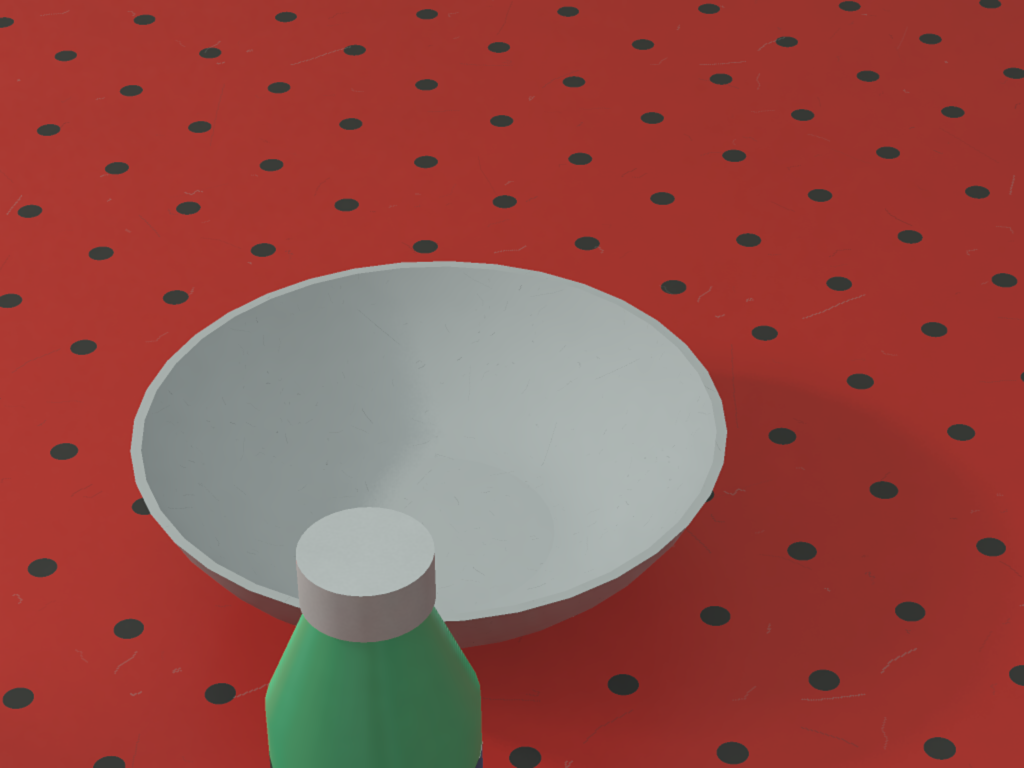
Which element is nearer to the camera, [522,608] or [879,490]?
[522,608]

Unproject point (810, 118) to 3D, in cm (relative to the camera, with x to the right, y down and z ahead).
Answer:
(11.2, -9.9, 99.5)

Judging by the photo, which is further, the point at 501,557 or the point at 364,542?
the point at 501,557

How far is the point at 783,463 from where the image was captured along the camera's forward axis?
82.6cm

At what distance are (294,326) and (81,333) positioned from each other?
0.095m

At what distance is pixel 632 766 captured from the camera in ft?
2.360

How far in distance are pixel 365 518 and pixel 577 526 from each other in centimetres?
21.8

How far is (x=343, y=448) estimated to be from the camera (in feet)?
2.706

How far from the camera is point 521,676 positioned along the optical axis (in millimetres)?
749

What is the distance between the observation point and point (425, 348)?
0.839m

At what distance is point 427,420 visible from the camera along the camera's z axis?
2.734 ft

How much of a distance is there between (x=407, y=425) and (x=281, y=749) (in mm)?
252

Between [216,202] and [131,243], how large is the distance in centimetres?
3.8

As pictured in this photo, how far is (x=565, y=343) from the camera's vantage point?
2.723 ft

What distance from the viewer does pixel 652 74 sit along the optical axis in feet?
3.355

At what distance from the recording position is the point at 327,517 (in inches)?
22.97

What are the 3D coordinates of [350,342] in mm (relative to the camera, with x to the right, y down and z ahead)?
(-51, -13, 836)

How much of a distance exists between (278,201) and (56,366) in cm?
12.0

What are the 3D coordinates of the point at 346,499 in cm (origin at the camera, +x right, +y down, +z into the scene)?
(-5.0, 3.5, 80.7)

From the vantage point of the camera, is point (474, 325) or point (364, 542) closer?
point (364, 542)

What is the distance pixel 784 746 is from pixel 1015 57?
15.68 inches

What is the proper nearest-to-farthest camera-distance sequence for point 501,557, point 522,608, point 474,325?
point 522,608 < point 501,557 < point 474,325

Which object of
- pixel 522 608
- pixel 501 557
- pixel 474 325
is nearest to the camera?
pixel 522 608
